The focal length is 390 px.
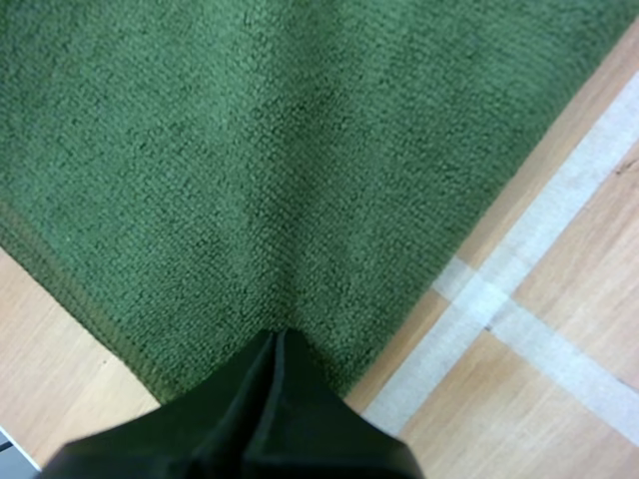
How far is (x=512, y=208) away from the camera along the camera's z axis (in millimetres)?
114

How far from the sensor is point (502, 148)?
104mm

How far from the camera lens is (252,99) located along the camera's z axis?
112 millimetres

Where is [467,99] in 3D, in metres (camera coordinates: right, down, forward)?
(0.039, -0.039, 0.104)

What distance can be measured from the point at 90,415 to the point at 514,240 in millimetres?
156

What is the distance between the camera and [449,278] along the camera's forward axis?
117mm

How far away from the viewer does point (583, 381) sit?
4.34 inches

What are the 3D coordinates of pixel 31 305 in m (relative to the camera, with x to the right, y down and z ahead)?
(-0.109, 0.024, 0.143)

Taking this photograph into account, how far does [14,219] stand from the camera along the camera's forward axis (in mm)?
126

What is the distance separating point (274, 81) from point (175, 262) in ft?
0.202

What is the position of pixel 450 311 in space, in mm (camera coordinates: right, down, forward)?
(38, 21, 117)

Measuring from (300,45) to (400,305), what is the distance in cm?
8.0

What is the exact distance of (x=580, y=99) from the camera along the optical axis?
110mm

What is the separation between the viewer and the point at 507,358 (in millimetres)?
114

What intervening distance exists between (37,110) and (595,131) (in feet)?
0.565

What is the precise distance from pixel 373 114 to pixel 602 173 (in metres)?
0.067

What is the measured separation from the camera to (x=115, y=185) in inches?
4.78

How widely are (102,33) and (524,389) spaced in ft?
0.562

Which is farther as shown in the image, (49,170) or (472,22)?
(49,170)
